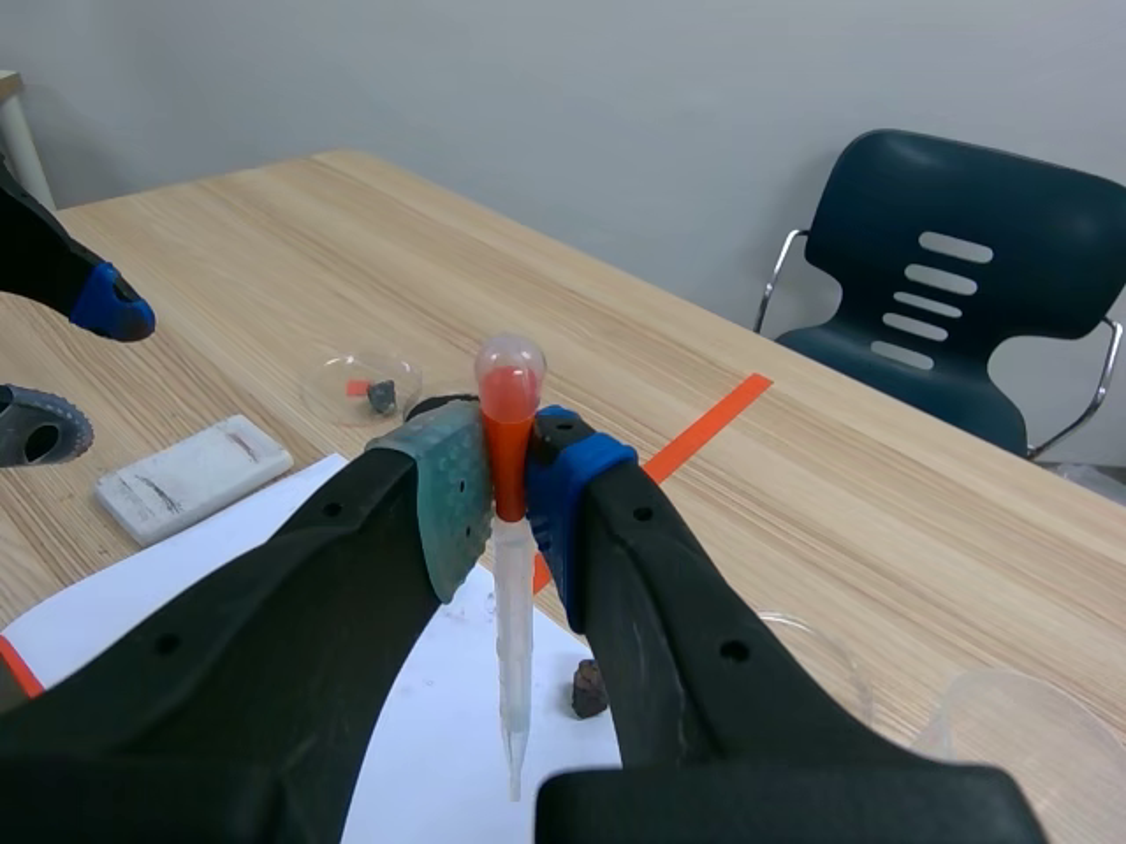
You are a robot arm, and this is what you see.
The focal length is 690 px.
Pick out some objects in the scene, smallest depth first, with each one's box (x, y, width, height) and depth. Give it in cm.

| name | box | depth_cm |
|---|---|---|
| clear petri dish | [911, 670, 215, 174] | 30.4 |
| white paper sheet | [4, 455, 615, 389] | 32.7 |
| small dark gray stone | [572, 659, 37, 60] | 35.0 |
| clear petri dish | [758, 612, 116, 114] | 39.8 |
| white eraser block | [95, 415, 197, 132] | 42.6 |
| small dark gray stone | [368, 380, 28, 35] | 51.1 |
| clear petri dish | [303, 352, 119, 75] | 54.1 |
| dark green chair | [755, 130, 371, 327] | 108.4 |

